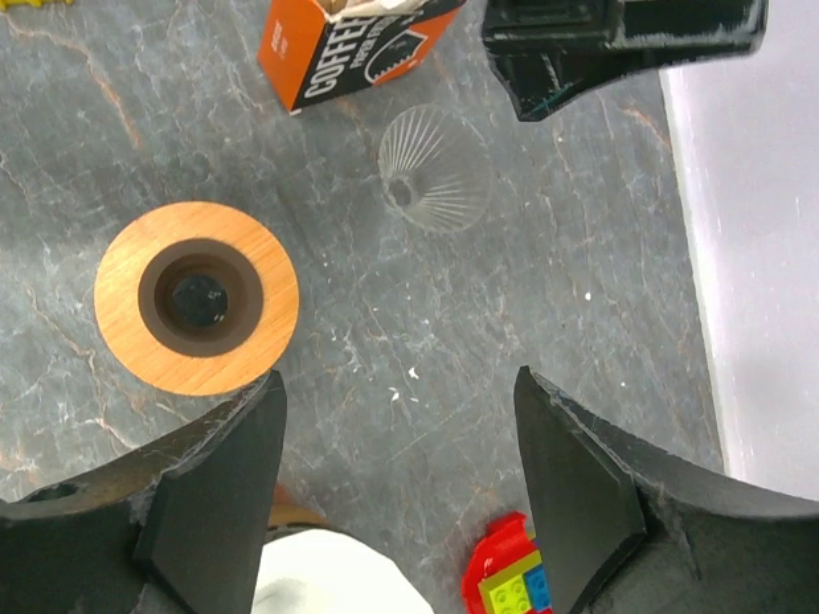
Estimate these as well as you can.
Operator: Camera view: the orange coffee filter box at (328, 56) left or right of the gripper?
A) right
B) left
Robot: B
Operator: The orange coffee filter box: how far in front of the fingers, along the direction the hand points?
A) 116.9 cm
B) 30.5 cm
C) 228.7 cm
D) 59.7 cm
Robot: B
